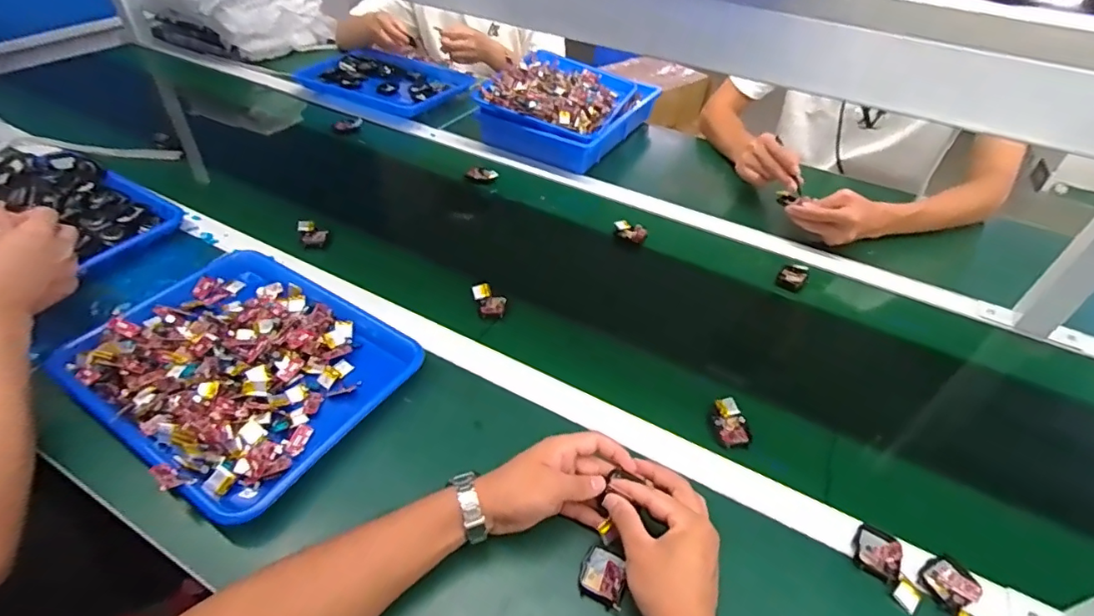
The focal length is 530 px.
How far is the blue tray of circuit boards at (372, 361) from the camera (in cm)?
57.4
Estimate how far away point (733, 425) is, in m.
0.57
